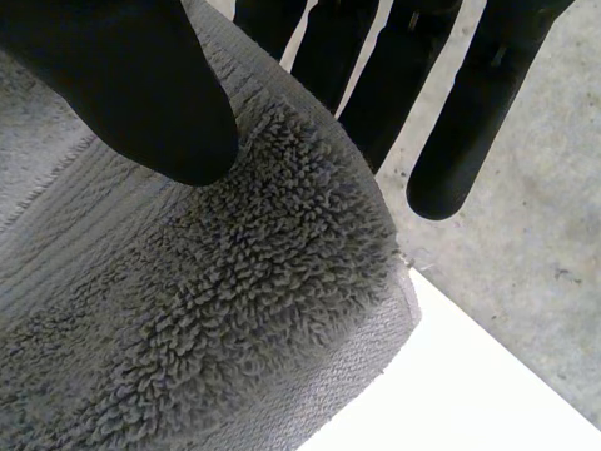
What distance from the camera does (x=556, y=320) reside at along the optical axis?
55.9 centimetres

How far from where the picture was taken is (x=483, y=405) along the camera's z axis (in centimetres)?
42.2

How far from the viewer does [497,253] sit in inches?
22.31

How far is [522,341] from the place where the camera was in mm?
575

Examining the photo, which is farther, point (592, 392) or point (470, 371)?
point (592, 392)

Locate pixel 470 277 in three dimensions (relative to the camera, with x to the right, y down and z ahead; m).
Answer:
(0.197, 0.060, 0.582)

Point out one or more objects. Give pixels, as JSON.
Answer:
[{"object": "towel", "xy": [142, 372]}]

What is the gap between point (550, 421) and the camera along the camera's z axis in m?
0.489

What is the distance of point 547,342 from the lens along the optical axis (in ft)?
1.858

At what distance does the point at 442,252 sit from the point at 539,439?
21.8 centimetres

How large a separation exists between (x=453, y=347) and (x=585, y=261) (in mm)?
186

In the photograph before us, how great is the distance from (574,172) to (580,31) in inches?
5.63

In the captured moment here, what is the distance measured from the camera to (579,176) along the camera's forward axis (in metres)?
0.523

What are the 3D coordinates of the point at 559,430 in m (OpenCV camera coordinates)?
(0.248, 0.196, 0.485)

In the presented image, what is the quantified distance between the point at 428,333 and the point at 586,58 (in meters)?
0.323

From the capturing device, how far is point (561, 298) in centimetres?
55.2
